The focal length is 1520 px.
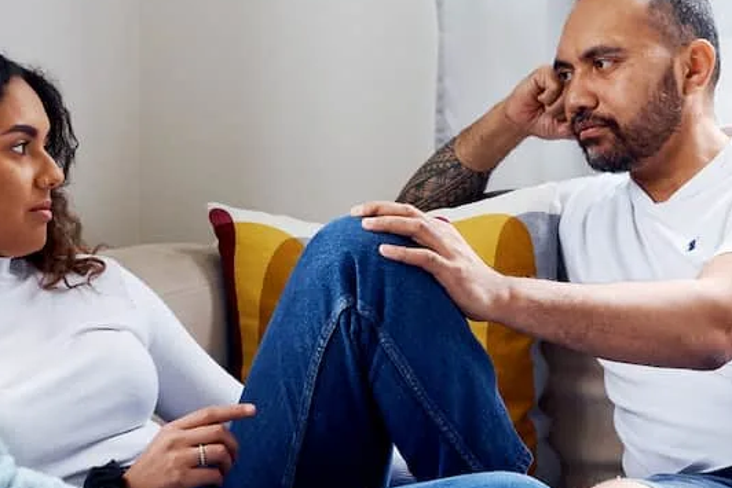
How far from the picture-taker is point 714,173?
2130mm

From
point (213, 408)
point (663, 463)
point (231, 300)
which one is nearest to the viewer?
point (213, 408)

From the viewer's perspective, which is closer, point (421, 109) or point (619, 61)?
point (619, 61)

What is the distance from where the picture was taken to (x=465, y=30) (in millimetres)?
2730

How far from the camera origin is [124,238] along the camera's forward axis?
3.15 meters

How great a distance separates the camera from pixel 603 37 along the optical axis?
88.2 inches

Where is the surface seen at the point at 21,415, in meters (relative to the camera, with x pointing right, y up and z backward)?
(-0.40, -0.20, -1.73)

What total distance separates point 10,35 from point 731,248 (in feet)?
4.76

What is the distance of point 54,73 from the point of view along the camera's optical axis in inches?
114

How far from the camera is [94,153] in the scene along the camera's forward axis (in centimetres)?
304

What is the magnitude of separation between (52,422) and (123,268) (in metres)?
0.37

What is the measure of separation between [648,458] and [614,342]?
296mm

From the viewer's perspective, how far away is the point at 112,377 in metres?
1.82

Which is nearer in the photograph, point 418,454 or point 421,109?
point 418,454

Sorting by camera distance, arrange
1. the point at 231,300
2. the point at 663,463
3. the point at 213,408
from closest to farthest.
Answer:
the point at 213,408
the point at 663,463
the point at 231,300

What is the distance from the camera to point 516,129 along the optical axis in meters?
2.48

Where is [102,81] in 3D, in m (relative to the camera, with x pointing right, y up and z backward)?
(-0.53, 0.33, -3.07)

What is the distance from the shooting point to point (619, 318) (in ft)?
6.11

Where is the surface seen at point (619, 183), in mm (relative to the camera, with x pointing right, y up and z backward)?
(378, 90, -2307)

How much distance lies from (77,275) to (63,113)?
23 cm

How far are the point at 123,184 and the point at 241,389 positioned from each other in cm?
118

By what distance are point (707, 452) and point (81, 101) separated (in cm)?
152

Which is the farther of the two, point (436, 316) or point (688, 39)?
point (688, 39)
